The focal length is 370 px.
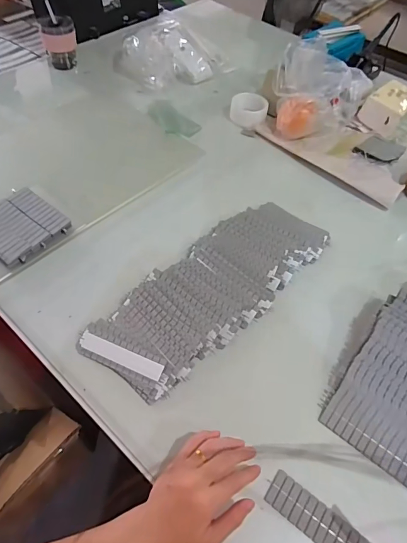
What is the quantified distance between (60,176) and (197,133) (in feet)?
1.090

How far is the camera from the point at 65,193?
67.6cm

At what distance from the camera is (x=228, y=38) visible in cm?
136.5

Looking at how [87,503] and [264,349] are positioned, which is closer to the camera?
[264,349]

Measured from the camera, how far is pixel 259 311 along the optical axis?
58.1 cm

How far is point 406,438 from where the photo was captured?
19.10 inches

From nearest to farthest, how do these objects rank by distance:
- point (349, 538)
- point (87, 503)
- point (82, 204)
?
point (349, 538) < point (82, 204) < point (87, 503)

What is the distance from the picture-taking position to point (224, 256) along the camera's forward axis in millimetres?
621

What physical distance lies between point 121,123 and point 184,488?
75.6 centimetres

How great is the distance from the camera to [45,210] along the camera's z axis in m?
0.642

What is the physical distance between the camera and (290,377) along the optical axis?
594 millimetres

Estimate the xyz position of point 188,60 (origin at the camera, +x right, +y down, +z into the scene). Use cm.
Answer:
(-4.1, -56.1, 96.9)

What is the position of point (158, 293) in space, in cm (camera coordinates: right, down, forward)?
(-6.9, 3.3, 57.0)

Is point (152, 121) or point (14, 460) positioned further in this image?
point (152, 121)

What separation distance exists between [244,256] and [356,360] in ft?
0.764

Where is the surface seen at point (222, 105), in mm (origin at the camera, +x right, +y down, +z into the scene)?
(48, -430, 947)

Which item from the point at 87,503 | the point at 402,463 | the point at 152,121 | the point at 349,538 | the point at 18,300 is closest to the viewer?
the point at 349,538

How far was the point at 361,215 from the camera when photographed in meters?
0.755

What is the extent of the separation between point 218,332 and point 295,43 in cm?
65.2

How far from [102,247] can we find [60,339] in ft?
0.574

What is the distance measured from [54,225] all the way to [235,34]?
117.7 centimetres

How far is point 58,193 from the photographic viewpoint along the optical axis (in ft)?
2.212

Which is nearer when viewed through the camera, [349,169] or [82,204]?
[82,204]
